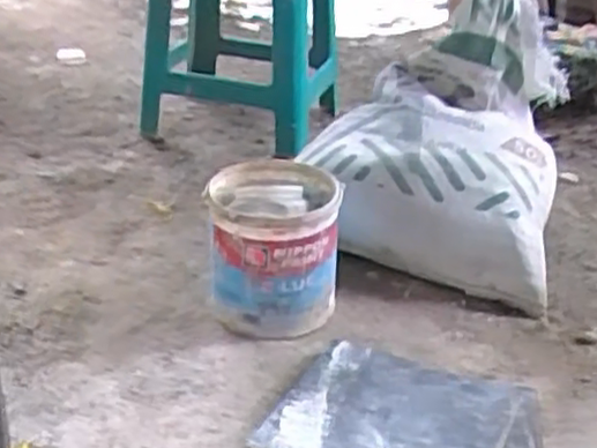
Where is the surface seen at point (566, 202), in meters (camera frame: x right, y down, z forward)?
(0.522, -0.042, 1.614)

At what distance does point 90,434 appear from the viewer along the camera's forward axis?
95.5cm

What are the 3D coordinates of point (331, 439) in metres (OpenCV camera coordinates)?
(0.037, 0.241, 0.925)

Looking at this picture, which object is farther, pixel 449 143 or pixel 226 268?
pixel 449 143

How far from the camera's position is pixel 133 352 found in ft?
3.57

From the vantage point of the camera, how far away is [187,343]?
3.678ft

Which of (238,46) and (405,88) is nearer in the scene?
(405,88)

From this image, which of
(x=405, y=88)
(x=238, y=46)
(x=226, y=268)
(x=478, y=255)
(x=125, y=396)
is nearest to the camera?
(x=125, y=396)

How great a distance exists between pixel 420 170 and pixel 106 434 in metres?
0.58

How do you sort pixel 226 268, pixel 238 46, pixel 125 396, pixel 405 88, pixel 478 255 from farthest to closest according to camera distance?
pixel 238 46 → pixel 405 88 → pixel 478 255 → pixel 226 268 → pixel 125 396

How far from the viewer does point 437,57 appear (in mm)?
1366

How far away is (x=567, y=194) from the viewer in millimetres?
1663

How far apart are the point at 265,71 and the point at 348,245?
0.93m

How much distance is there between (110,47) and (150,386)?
5.076 feet

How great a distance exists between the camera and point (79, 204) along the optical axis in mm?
1473

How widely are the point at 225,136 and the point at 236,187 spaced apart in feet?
2.51

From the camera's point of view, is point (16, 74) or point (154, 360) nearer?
point (154, 360)

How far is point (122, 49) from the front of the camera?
234.0 cm

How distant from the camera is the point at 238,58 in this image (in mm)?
2074

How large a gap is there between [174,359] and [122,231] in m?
0.37

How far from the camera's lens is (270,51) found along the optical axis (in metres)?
2.01

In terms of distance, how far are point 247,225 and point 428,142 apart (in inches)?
13.19

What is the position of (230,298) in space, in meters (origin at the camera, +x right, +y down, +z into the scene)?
(-0.095, 0.104, 1.147)
